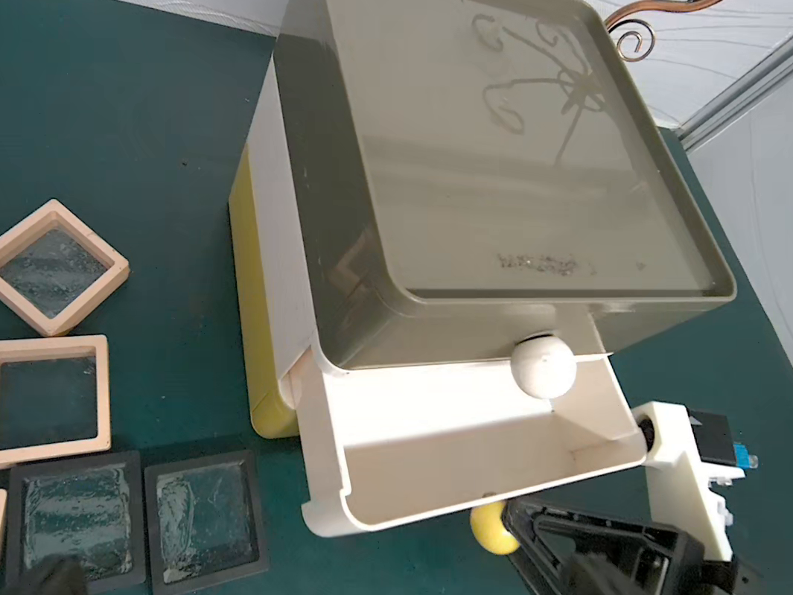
(1) Determine the left-right offset of the white ball knob @ [542, 368] from the fingertips.
A: left by 0.096 m
B: right by 0.096 m
Solution: B
(2) Measure the gap from the fingertips to the small yellow ball knob @ [490, 532].
A: 0.287 m
B: 0.201 m
Solution: B
(3) How far forward of the tool tip is the white ball knob @ [542, 368], along the tool axis?
A: 0.023 m
B: 0.125 m
C: 0.071 m
D: 0.041 m
Solution: B
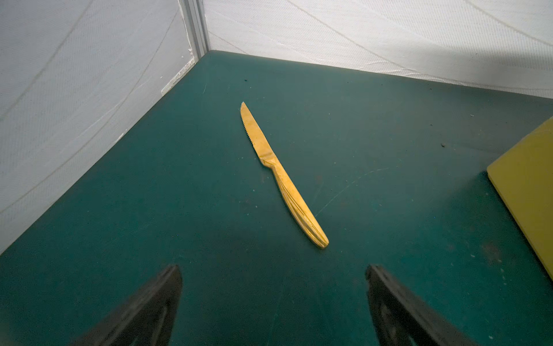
(4) Determine the left-right offset of the gold knife @ [281, 177] from the fingertips.
Solution: right by 0.007 m
(5) How far forward of the tool tip is the gold knife @ [281, 177], along the tool axis?
A: 0.114 m
B: 0.056 m
Solution: A
